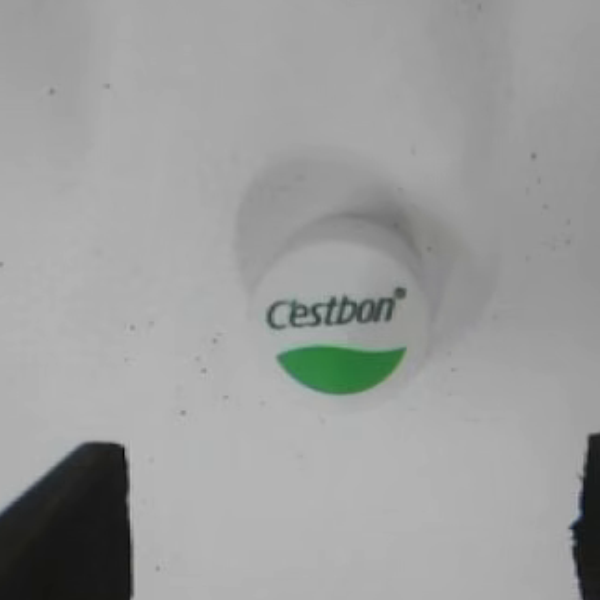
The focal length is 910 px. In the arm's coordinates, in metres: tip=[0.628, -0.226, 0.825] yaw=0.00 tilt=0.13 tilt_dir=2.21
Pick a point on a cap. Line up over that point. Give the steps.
Cap: pixel (339, 320)
Going straight down, the gripper lands at: (368, 416)
Error right in the image ≈ -0.004 m
Error up in the image ≈ 0.020 m
Image right, in the arm's axes = (cos(yaw), sin(yaw)) = (cos(0.00), sin(0.00)) = (1.000, 0.000)
Image up, in the arm's axes = (-sin(yaw), cos(yaw)) = (0.000, 1.000)
Move = error right · image right + error up · image up = -0.004 · (1.000, 0.000) + 0.020 · (0.000, 1.000) = (-0.004, 0.020) m
Goal = tip + move = (0.628, -0.226) + (-0.004, 0.020) = (0.624, -0.206) m
Length of the move = √((-0.004)² + 0.020²) = 0.02040 m
Lined up before the move (within 0.02 m)? 0.02040 ≥ 0.02, so no
